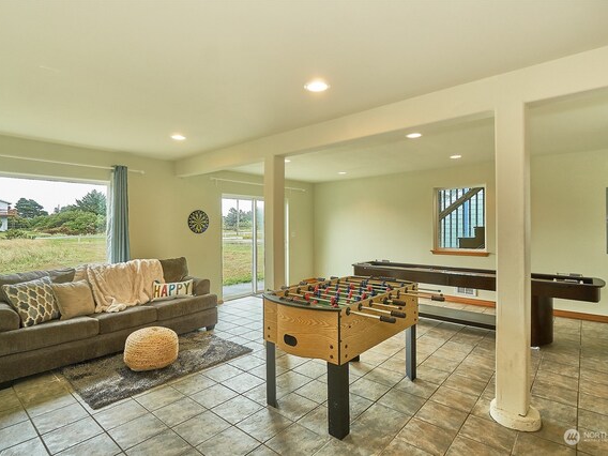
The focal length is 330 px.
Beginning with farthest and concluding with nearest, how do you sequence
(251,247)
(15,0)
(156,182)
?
(251,247) → (156,182) → (15,0)

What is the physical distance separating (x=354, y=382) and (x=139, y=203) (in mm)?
3905

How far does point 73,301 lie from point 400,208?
5.33 metres

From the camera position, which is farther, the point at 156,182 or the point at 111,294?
the point at 156,182

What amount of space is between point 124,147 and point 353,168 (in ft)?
11.8

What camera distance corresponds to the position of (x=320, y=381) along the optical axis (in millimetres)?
2903

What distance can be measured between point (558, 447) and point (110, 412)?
3.00 m

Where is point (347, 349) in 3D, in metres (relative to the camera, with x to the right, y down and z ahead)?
(0.28, 0.77, 2.10)

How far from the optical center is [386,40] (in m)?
1.86

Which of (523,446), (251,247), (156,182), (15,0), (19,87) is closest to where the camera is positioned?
(15,0)

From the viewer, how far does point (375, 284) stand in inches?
123

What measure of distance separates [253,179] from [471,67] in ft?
15.3

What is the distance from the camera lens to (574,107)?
289 cm

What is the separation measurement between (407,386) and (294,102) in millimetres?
2592

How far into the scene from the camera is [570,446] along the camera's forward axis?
2036mm

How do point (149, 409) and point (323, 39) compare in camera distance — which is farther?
point (149, 409)

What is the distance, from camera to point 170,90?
253 cm

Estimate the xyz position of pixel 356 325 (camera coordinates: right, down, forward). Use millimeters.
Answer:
(353, 653, 2202)

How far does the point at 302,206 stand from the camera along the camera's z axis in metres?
7.60

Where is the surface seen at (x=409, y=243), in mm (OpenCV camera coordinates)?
(2004, 292, 6282)

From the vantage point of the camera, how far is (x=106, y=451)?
200 centimetres

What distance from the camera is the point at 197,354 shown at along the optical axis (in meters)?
3.45
